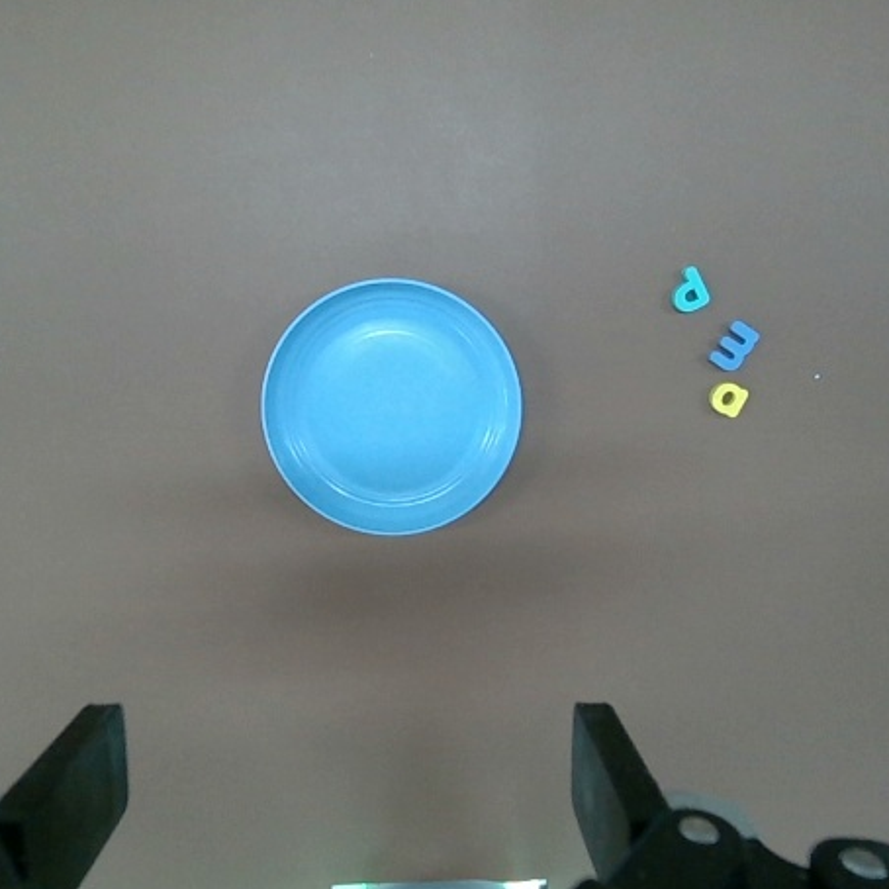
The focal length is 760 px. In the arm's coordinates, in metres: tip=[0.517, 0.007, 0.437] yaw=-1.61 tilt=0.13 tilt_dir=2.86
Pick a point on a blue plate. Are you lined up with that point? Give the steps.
Blue plate: at (390, 384)
Going straight down, the gripper lands at: (403, 392)
Gap right in the image ≈ -0.009 m
Gap up in the image ≈ 0.006 m
Image right, in the arm's axes = (cos(yaw), sin(yaw)) = (cos(-1.61), sin(-1.61)) = (-0.039, -0.999)
Image up, in the arm's axes = (-sin(yaw), cos(yaw)) = (0.999, -0.039)
Move = gap right × image right + gap up × image up = -0.009 × (-0.039, -0.999) + 0.006 × (0.999, -0.039) = (0.006, 0.009) m
Target = tip + move = (0.517, 0.007) + (0.006, 0.009) = (0.523, 0.016) m
Length of the move = √(0.006² + 0.009²) = 0.011 m
Lined up (within 0.02 m)? 0.011 < 0.02, so yes
